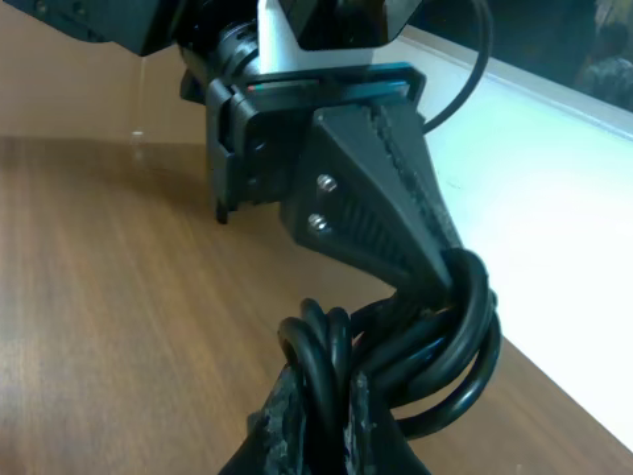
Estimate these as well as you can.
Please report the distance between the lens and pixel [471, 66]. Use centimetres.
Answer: It's about 72.4 centimetres away.
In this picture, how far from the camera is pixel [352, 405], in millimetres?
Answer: 74 millimetres from the camera.
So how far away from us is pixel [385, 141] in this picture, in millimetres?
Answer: That's 160 millimetres.
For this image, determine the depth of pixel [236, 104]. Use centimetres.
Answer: 14.9 centimetres.
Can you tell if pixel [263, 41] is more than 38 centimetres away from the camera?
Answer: no
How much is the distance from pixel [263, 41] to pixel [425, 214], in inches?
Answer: About 3.6 inches apart.
